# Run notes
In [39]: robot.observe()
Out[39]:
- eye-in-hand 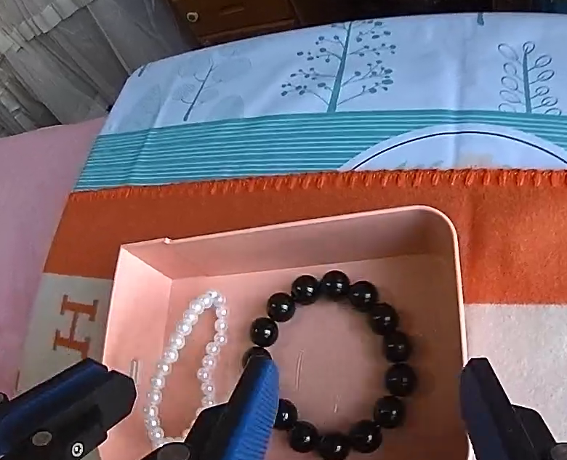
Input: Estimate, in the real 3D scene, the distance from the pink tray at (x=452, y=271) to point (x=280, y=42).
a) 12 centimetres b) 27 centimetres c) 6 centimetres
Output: b
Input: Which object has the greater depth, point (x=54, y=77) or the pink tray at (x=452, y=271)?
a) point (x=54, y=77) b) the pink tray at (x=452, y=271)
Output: a
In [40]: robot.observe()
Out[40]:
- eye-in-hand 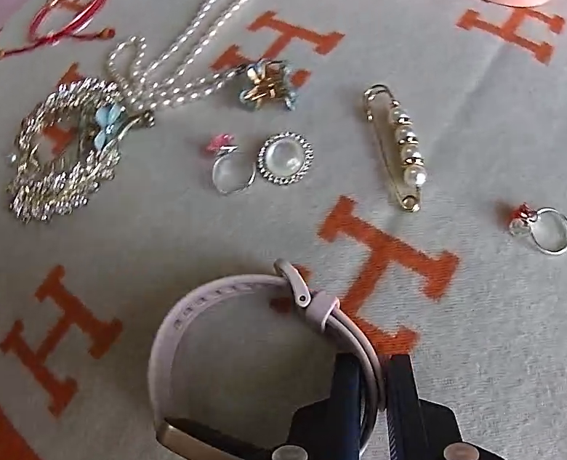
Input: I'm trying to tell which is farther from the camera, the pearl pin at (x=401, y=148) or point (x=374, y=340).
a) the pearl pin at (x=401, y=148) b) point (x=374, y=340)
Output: a
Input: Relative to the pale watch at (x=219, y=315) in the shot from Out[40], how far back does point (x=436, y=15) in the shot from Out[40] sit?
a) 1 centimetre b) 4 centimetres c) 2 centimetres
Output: b
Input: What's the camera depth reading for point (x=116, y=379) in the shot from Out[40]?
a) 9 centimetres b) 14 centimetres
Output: b
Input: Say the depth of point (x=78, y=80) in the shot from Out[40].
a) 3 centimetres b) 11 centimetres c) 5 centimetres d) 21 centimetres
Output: d
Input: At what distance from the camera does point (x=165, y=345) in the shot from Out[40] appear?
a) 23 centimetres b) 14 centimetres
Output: b
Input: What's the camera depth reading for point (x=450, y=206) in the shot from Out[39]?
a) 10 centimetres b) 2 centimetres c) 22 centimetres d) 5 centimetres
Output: c
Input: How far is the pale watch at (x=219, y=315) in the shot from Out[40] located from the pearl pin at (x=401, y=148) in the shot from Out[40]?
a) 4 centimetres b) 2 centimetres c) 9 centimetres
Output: c
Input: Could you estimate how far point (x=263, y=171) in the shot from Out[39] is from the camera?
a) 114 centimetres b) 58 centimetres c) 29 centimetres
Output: c
